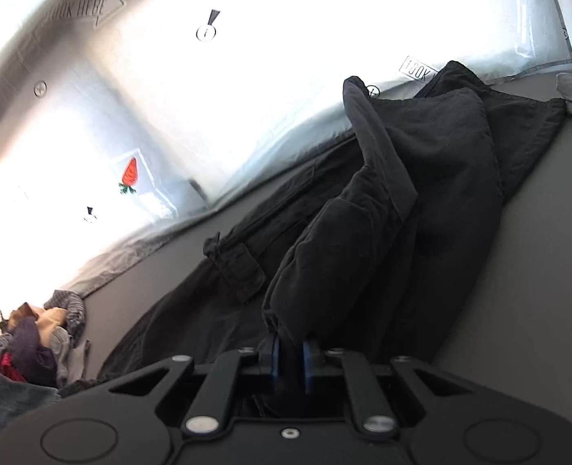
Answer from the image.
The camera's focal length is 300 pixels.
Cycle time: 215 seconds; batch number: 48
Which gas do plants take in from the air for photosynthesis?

Carbon dioxide

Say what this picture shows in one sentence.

A black gripper is at a dark piece of clothing lying on a grey surface, with a pale printed sheet behind it.

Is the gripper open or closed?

It looks nearly closed, with dark fabric between its fingers.

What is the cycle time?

215 seconds

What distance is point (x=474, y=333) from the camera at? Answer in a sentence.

I'd say 224 millimetres.

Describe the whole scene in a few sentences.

A dark garment is spread and bunched up on a grey surface, with part of it between the fingers of a black gripper. Behind it is a shiny white sheet with a carrot and other small marks printed on it. A heap of mixed fabrics sits off to the left.

